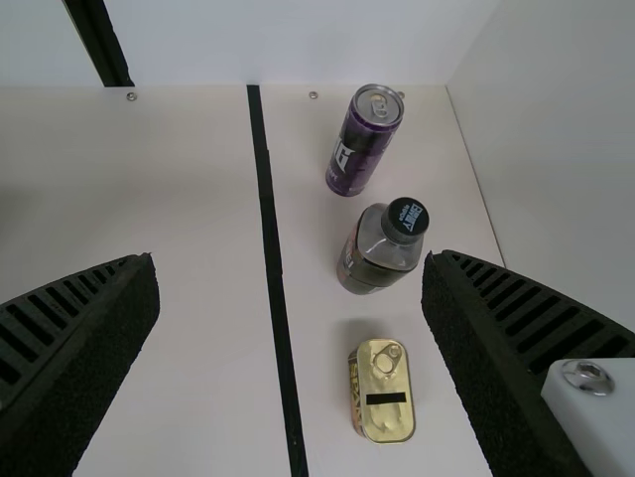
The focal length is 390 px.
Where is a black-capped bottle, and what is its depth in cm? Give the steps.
Pixel: (384, 243)
Opposite edges: (352, 230), (418, 263)
Size in pixels = √((418 - 352)² + (263 - 230)²) = 74 px
Actual size ≈ 7.1 cm
Distance = focal length · actual size / size in pixels = 390 · 7.1 / 74 = 37.4 cm
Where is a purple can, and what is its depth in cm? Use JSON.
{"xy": [373, 118], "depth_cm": 39.7}
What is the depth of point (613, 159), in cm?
36.9
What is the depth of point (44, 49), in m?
0.470
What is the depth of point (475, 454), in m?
0.434
